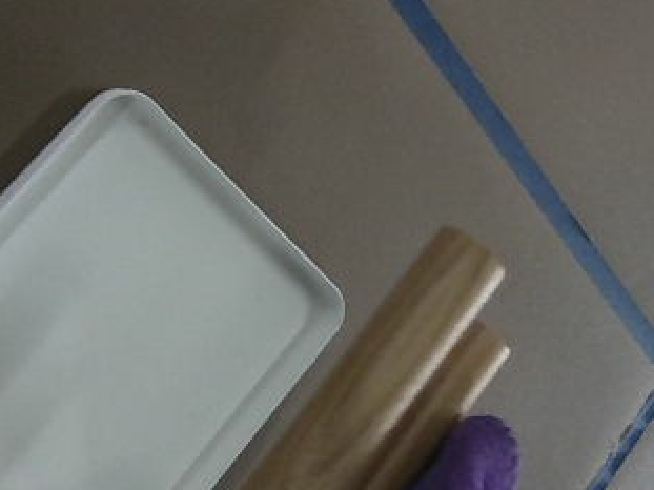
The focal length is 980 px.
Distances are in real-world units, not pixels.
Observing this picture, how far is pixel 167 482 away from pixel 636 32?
0.797 feet

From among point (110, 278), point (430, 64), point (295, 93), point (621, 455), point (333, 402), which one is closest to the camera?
point (333, 402)

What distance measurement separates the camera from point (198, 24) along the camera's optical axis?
0.29m

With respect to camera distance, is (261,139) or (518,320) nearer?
(261,139)

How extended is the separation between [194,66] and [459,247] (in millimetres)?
136

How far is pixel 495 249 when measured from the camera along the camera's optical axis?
0.36m

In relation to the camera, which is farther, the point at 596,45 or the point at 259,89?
the point at 596,45

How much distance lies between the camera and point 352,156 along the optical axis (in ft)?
1.06

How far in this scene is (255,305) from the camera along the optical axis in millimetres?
313

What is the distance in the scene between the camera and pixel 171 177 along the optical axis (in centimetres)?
29.0

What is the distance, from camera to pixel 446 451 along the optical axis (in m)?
0.18

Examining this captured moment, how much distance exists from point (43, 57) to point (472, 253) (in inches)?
5.66

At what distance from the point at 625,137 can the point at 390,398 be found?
251mm

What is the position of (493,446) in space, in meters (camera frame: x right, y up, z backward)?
(0.030, -0.037, -0.177)

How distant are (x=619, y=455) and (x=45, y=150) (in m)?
0.28

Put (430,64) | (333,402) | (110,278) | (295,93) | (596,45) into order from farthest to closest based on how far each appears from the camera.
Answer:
1. (596,45)
2. (430,64)
3. (295,93)
4. (110,278)
5. (333,402)

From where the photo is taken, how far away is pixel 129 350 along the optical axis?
0.966ft

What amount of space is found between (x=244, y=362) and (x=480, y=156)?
0.11m

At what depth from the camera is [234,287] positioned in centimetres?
30.8

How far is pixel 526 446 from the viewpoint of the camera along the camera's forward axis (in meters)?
0.39

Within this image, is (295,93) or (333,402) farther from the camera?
(295,93)

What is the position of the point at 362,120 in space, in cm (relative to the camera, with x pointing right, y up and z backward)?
(1.2, 4.1, -32.2)

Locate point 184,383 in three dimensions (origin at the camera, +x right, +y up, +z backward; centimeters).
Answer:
(-4.4, -4.3, -30.6)
